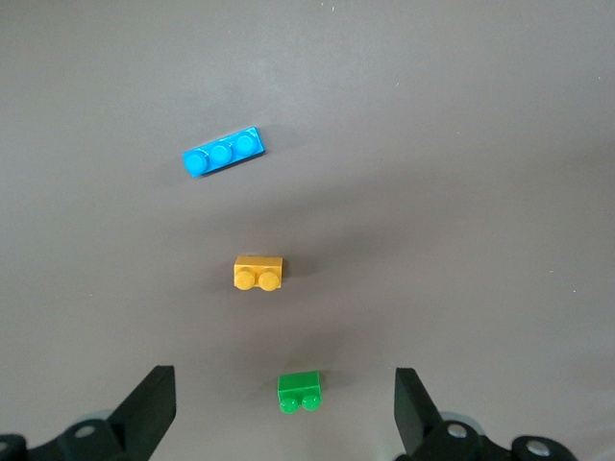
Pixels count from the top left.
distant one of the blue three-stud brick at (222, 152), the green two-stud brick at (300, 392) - The green two-stud brick.
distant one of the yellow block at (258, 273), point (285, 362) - Point (285, 362).
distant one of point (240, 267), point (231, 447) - Point (231, 447).
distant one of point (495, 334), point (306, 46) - Point (495, 334).
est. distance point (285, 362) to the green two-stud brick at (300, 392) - 52 mm.
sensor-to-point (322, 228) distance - 519 mm.
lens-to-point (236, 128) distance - 477 mm.
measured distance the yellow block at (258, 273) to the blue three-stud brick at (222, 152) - 159 mm.
